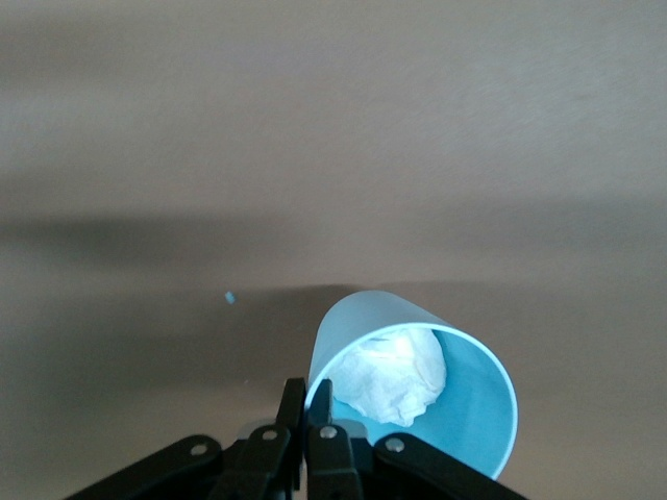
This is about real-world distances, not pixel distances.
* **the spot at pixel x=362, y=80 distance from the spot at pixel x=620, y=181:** 15.7 cm
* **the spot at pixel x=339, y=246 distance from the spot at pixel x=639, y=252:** 17.6 cm
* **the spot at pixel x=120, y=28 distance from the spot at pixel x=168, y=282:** 14.3 cm
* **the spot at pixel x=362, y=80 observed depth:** 21.9 cm
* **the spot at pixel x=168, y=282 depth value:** 24.4 cm
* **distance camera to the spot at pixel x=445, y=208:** 23.1 cm
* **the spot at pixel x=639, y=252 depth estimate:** 23.5 cm
